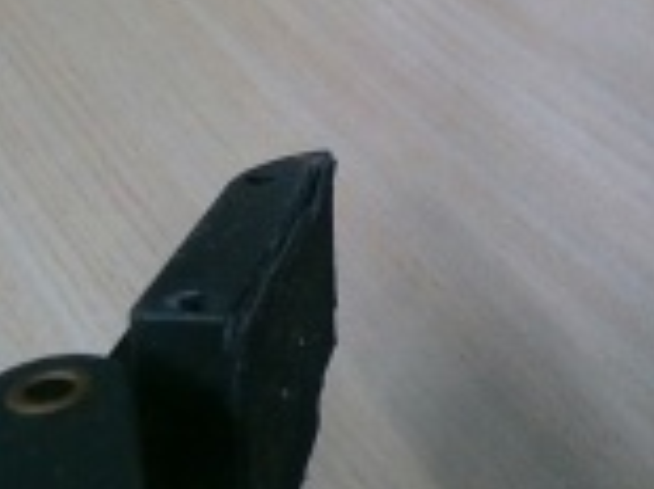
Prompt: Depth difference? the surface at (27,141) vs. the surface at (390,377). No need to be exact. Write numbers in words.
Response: Thirty-one millimetres

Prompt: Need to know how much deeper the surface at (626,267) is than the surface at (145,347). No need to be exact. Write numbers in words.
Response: Fifty-six millimetres

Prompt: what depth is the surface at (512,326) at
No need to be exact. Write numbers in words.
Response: One hundred twenty-six millimetres

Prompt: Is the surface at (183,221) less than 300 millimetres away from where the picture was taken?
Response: Yep

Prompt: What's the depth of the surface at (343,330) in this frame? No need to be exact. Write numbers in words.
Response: One hundred thirty-one millimetres

